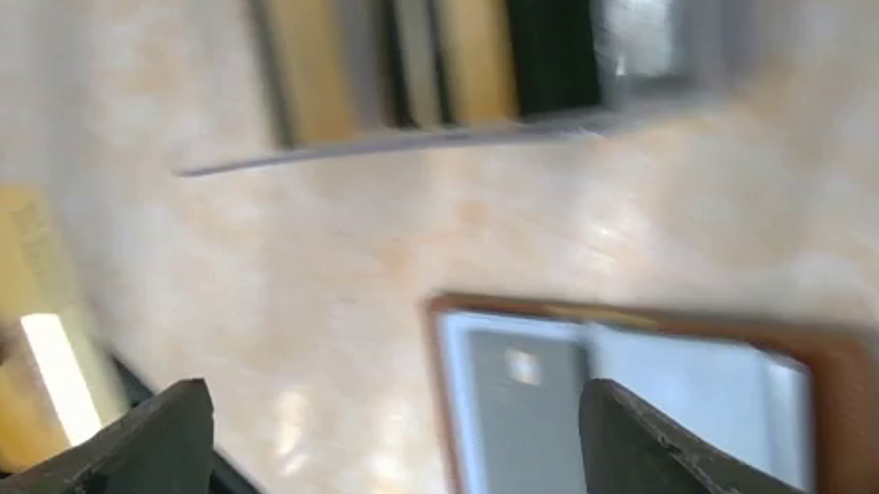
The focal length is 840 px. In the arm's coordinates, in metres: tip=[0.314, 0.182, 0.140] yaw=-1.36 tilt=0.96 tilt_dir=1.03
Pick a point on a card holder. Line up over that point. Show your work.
Card holder: at (853, 389)
Where the gripper would land: (723, 270)
Offset right in the image ≈ 0.038 m
Offset up in the image ≈ -0.024 m
Image right, in the arm's axes = (cos(yaw), sin(yaw)) = (cos(-1.36), sin(-1.36)) = (0.209, -0.978)
Image up, in the arm's axes = (-sin(yaw), cos(yaw)) = (0.978, 0.209)
Move = offset right × image right + offset up × image up = 0.038 × (0.209, -0.978) + (-0.024) × (0.978, 0.209) = (-0.016, -0.042) m
New position = tip + move = (0.314, 0.182) + (-0.016, -0.042) = (0.298, 0.140) m
Length of the move = √((-0.016)² + (-0.042)²) = 0.045 m
Lined up before the move (within 0.02 m)? 0.045 ≥ 0.02, so no
